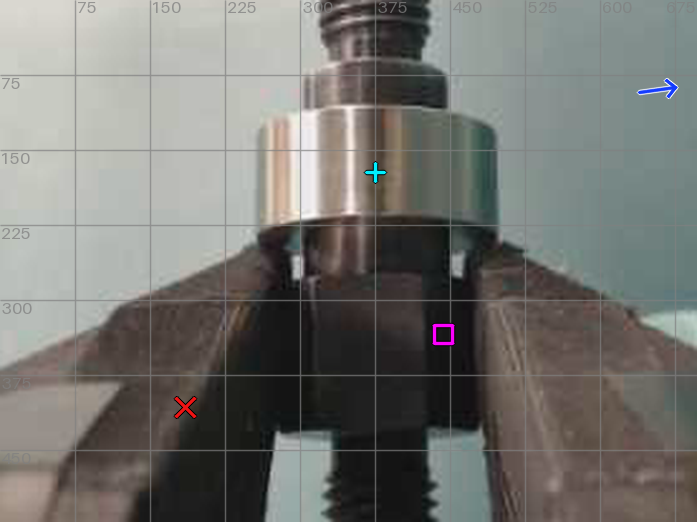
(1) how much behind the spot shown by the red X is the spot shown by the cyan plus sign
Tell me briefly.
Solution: Around 50 mm deeper.
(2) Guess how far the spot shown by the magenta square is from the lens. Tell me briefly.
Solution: About 151 mm from the camera.
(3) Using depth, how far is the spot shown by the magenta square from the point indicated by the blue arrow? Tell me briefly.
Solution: ~99 mm
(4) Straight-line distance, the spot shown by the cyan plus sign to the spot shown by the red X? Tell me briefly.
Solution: Just about 54 mm.
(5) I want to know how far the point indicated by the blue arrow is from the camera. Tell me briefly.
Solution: Approximately 236 mm.
